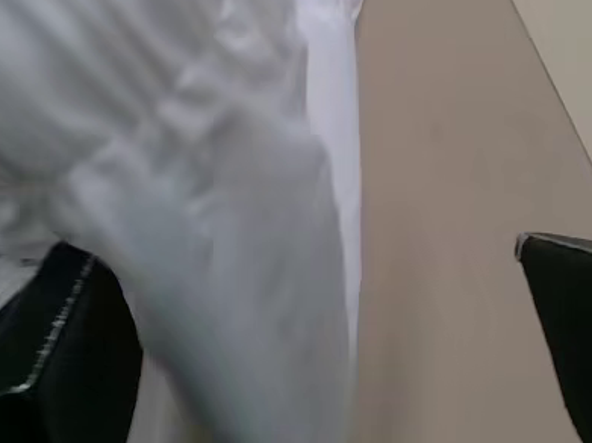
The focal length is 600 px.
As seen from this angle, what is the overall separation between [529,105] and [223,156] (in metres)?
0.258

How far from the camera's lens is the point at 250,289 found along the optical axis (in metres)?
0.080

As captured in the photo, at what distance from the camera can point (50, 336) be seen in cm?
6.4

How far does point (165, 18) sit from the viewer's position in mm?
69

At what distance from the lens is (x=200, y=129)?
7.2cm

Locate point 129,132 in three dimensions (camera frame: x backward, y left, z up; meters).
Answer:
(-0.069, 0.019, 0.010)

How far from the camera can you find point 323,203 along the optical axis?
9.3 centimetres

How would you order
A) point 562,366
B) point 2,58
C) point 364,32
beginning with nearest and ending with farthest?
point 2,58 → point 562,366 → point 364,32

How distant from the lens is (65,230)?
7.1 cm

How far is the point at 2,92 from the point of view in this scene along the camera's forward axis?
6.3 centimetres

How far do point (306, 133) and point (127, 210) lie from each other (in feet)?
0.102

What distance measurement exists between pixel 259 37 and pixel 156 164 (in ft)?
0.097

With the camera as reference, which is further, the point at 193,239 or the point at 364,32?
the point at 364,32

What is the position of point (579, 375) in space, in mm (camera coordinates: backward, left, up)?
(-83, -40, -22)

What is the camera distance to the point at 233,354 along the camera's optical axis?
0.080 meters

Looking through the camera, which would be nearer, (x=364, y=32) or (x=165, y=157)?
(x=165, y=157)

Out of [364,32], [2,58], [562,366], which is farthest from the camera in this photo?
[364,32]

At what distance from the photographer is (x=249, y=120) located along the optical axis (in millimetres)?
77

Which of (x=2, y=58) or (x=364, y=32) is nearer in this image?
(x=2, y=58)

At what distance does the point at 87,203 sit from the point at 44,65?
1.6 centimetres

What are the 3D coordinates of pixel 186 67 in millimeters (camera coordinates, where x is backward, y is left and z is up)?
(-71, 13, 19)
